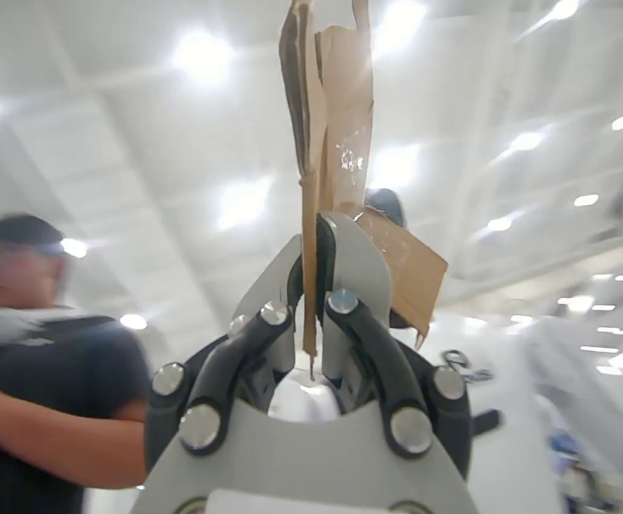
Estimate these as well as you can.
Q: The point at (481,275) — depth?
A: Approx. 212.6 in.
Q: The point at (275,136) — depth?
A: Approx. 158.6 in.
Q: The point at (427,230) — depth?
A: Approx. 196.9 in.
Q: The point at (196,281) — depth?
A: Approx. 195.4 in.
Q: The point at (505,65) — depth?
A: Approx. 146.1 in.
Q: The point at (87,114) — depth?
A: Approx. 137.0 in.
